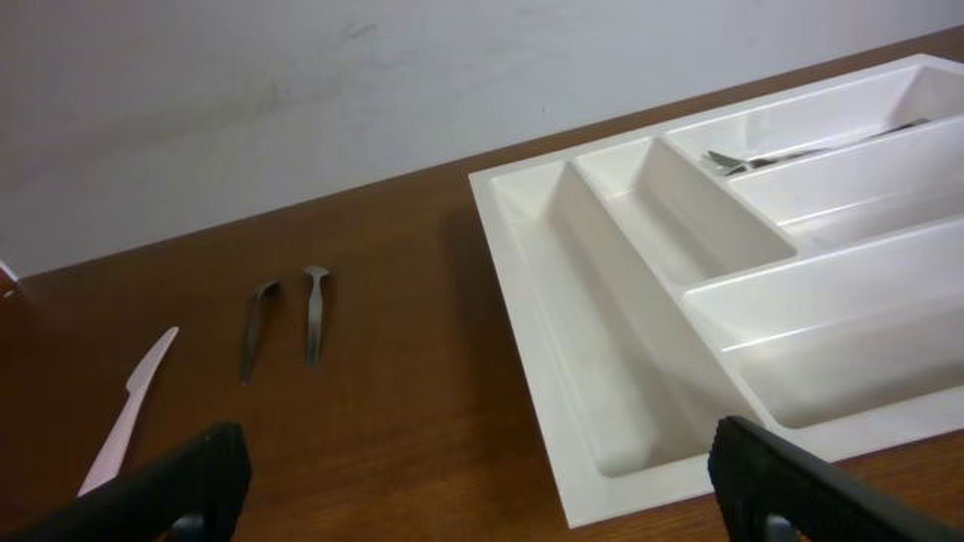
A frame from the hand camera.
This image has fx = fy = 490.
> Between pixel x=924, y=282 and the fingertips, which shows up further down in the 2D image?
the fingertips
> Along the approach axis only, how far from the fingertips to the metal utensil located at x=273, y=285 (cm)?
34.7 cm
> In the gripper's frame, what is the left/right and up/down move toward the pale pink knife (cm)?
25.8 cm to the left, 19.3 cm down
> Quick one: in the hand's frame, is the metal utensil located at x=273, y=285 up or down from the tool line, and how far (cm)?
14.7 cm down
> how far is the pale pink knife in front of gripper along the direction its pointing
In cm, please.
16.6 cm
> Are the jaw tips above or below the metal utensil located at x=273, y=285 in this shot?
below
